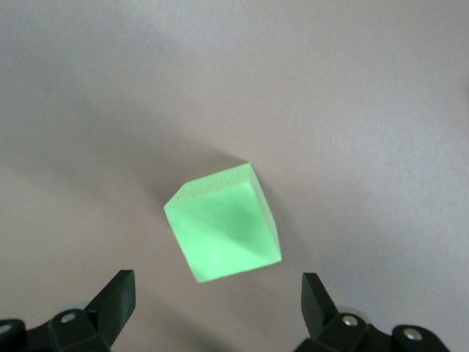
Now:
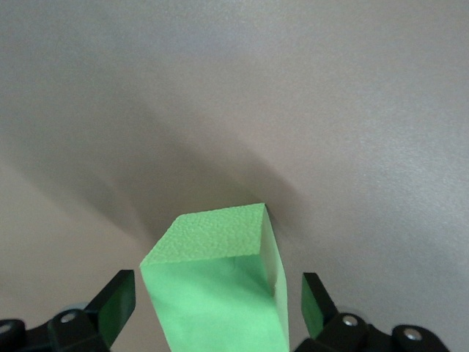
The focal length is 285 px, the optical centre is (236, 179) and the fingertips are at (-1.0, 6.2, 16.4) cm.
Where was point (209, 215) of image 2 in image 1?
[208, 177]
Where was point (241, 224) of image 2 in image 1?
[234, 175]
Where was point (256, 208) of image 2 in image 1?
[244, 166]
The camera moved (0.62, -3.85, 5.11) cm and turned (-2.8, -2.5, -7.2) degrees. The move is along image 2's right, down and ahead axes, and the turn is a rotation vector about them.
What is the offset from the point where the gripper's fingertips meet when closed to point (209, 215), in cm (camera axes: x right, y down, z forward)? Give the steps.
Same point in image 1: (208, 177)
Lens distortion: small
Without the rotation = (208, 177) rotated by (2.8, 2.5, 7.2) degrees = (222, 160)
Shift in y = 160 - 215 = -55 px
Pixels from centre = 160 - 179 = -19 px
Depth = (focal length * move down - pixels from centre * move ahead) / shift = (285 * (-3.85) - (-19) * 5.11) / (-55) = (-1097.25 - (-97.09)) / (-55) = -1000.16 / (-55) = 18.2 cm
Right of the camera = (x - centre x) * depth / focal length = (209 - 236) * 18.2 / 285 = -1.7 cm
Down from the camera = (y - centre y) * depth / focal length = (215 - 179) * 18.2 / 285 = 2.3 cm
From the fingertips = (right, down, depth) - fingertips = (-1.7, 2.3, 18.2) - (-1.0, 6.2, 16.4) = (-0.7, -3.9, 1.8) cm
Between the fingers? no
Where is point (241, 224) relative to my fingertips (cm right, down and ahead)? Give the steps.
Same point in image 1: (234, 175)
Lens distortion: small
Without the rotation = (234, 175) rotated by (2.8, 2.5, 7.2) degrees = (248, 162)
Shift in y = 162 - 224 = -62 px
Pixels from centre = 162 - 179 = -17 px
Depth = (focal length * move down - pixels from centre * move ahead) / shift = (285 * (-3.85) - (-17) * 5.11) / (-62) = (-1097.25 - (-86.87)) / (-62) = -1010.38 / (-62) = 16.3 cm
Right of the camera = (x - centre x) * depth / focal length = (241 - 236) * 16.3 / 285 = 0.3 cm
Down from the camera = (y - centre y) * depth / focal length = (224 - 179) * 16.3 / 285 = 2.6 cm
From the fingertips = (right, down, depth) - fingertips = (0.3, 2.6, 16.3) - (-1.0, 6.2, 16.4) = (1.3, -3.6, -0.1) cm
Between the fingers? no
